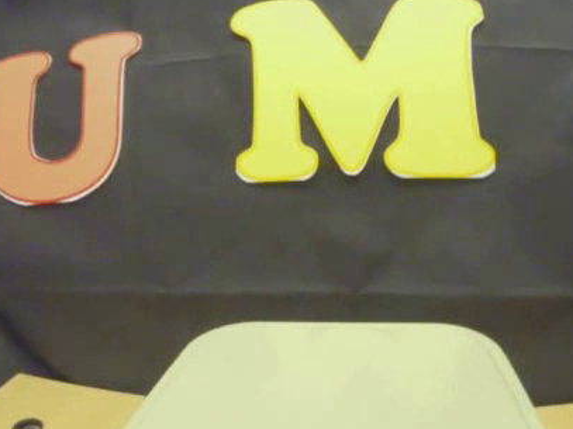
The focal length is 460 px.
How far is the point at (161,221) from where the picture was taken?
63.2 cm
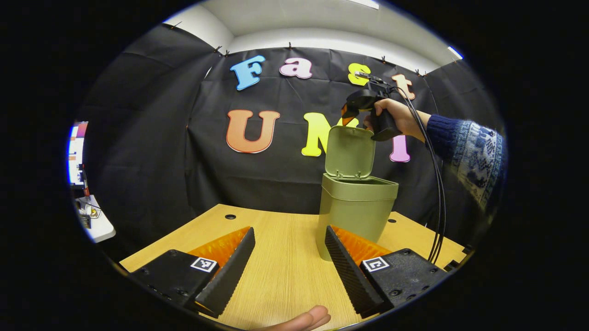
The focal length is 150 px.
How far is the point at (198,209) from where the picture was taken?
76.5 cm
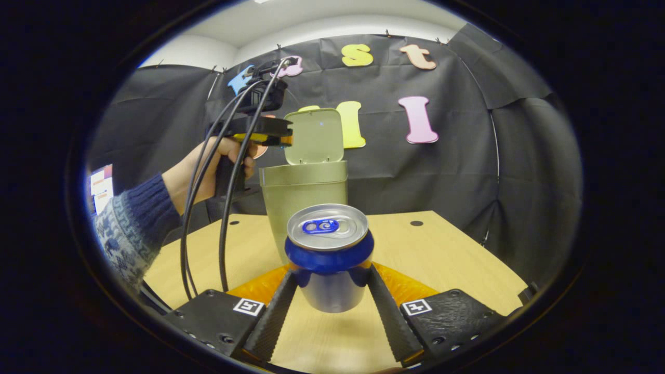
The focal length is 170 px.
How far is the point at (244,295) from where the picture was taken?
7.6 cm
